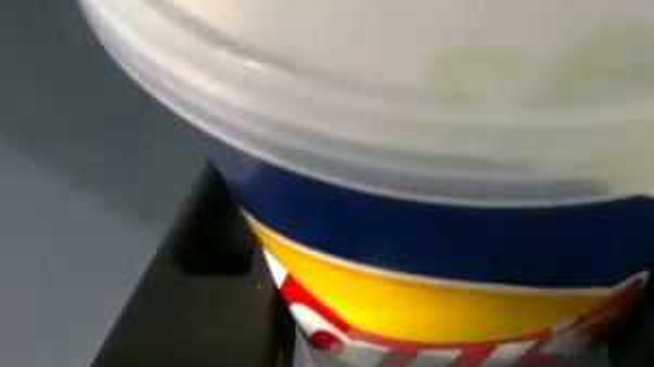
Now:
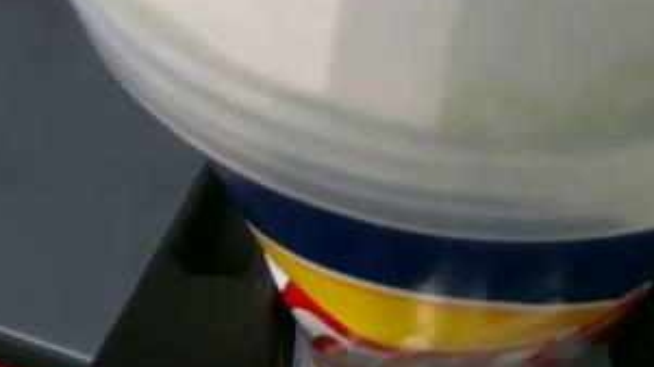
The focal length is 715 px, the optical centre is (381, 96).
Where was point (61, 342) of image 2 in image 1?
out of view
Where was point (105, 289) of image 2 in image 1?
out of view
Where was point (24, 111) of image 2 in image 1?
out of view
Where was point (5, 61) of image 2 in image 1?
out of view
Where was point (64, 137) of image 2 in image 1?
out of view
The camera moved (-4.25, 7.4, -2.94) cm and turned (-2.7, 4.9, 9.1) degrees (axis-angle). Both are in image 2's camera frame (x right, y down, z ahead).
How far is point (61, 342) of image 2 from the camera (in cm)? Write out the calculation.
In image 1: out of view, so can't triangulate
Depth ≈ 22.1 cm
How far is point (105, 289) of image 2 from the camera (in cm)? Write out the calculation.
In image 1: out of view, so can't triangulate
Depth ≈ 22.9 cm
